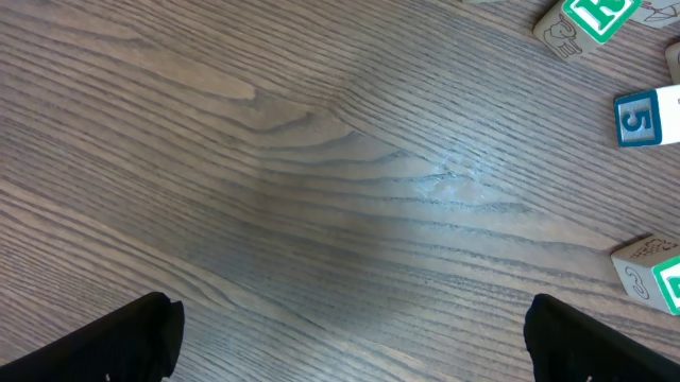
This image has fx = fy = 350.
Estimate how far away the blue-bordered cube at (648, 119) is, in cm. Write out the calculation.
Real size: about 2.9 cm
Edges: (646, 91), (651, 144)
Apparent size = sqrt((651 - 646)^2 + (144 - 91)^2) = 53 px
Depth = focal length * real size / apparent size = 350 * 2.9 / 53 = 19.2 cm
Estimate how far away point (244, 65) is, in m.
0.219
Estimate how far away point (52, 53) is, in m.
0.224
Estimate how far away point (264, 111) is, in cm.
22.0
